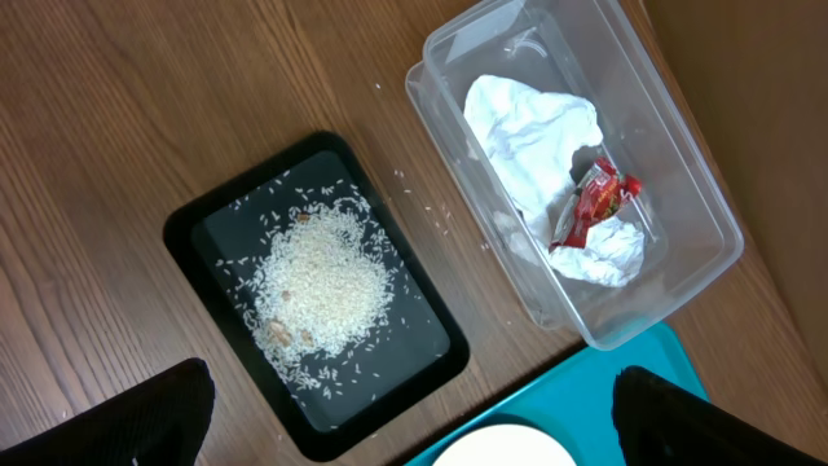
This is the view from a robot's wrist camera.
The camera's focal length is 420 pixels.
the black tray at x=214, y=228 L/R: left
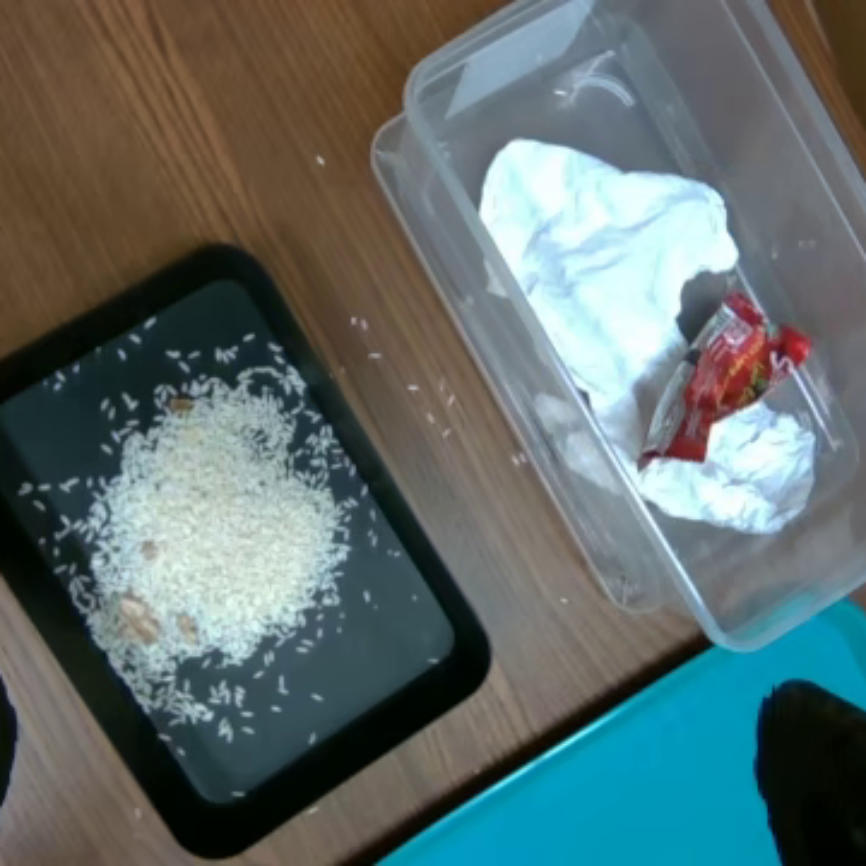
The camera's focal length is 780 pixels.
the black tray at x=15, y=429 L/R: left
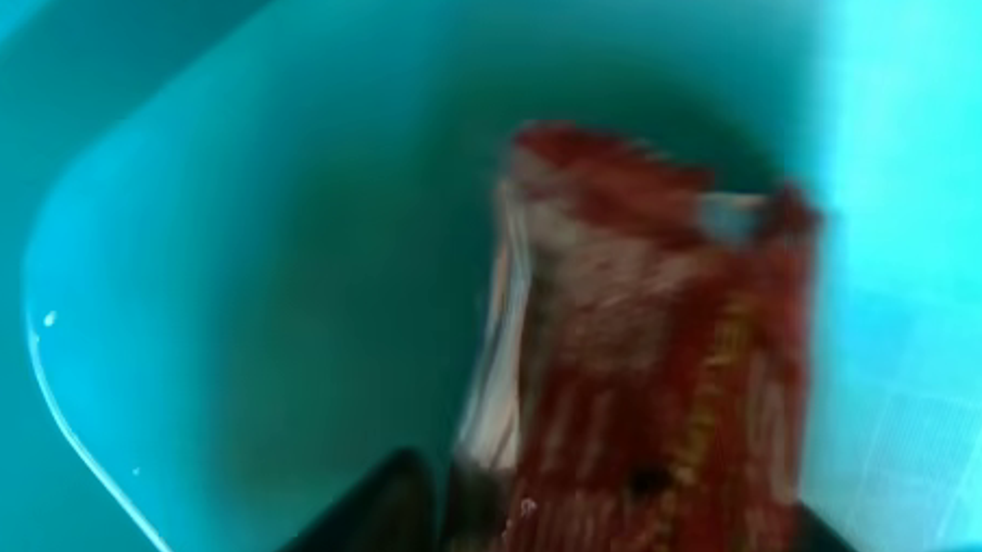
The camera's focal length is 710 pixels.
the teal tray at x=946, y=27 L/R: right
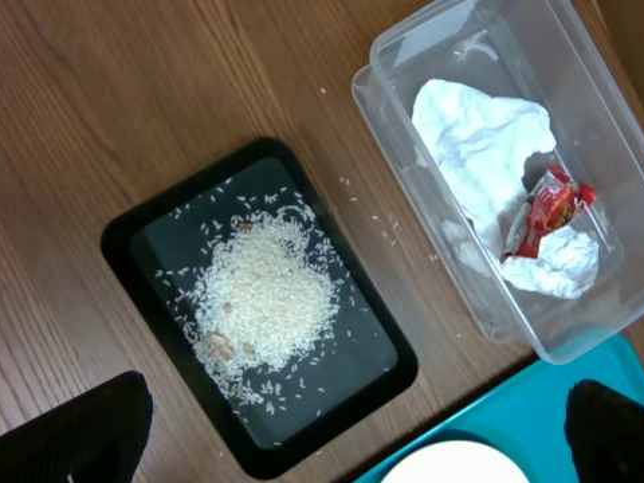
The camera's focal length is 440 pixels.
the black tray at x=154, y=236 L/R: left
